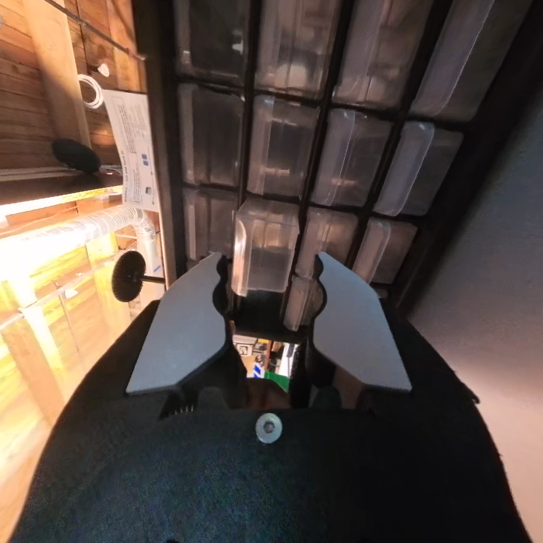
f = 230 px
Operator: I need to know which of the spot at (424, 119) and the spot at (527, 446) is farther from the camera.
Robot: the spot at (424, 119)
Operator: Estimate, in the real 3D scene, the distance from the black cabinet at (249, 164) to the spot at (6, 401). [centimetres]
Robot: 401.5 centimetres
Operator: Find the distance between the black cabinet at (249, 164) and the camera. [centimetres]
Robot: 15.5 centimetres
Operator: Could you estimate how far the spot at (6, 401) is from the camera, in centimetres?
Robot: 249.8 centimetres
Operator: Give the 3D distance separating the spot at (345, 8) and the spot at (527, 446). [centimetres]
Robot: 22.9 centimetres
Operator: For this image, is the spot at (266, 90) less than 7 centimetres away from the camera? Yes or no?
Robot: no
